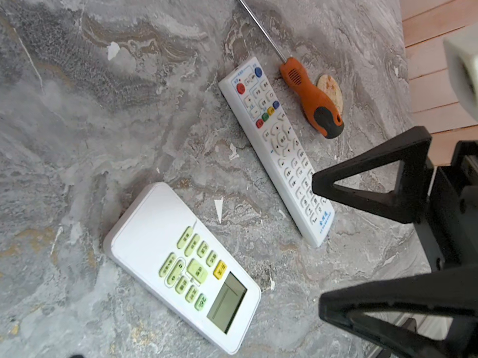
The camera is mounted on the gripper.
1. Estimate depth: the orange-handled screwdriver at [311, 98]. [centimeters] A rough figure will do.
35 centimeters
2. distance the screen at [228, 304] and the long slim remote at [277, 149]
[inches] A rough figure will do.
5 inches
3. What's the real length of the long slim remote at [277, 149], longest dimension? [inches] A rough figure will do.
7 inches
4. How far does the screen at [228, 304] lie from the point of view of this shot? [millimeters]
252 millimeters
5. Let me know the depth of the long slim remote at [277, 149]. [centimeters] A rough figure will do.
30 centimeters
